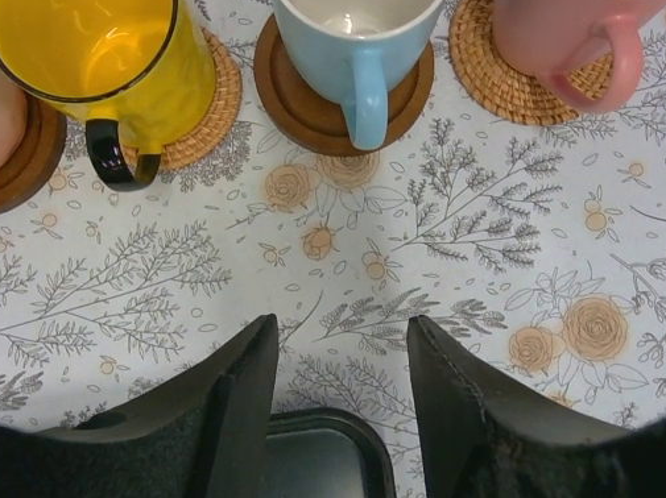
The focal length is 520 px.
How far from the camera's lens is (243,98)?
0.32 metres

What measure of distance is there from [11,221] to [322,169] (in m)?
0.19

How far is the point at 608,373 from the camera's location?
0.30 m

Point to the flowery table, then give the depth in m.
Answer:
(604, 324), 0.304 m

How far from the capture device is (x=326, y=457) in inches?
11.63

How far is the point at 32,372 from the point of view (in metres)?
0.31

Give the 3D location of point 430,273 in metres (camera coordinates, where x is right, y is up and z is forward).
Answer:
(0.059, -0.015, 0.309)

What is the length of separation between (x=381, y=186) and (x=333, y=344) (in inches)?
3.93

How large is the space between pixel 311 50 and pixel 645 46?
0.758 feet

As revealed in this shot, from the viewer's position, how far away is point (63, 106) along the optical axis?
23.4 centimetres

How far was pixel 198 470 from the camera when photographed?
0.07 m

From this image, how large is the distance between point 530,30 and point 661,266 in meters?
0.16

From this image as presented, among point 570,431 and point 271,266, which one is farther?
point 271,266

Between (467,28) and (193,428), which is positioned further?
(467,28)

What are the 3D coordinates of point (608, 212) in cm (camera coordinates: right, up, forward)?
(16.9, 2.2, 31.2)

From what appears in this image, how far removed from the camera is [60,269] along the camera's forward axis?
0.31m

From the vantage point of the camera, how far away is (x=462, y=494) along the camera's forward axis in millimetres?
83

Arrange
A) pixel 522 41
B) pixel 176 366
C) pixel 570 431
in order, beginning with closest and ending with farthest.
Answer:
pixel 570 431, pixel 522 41, pixel 176 366
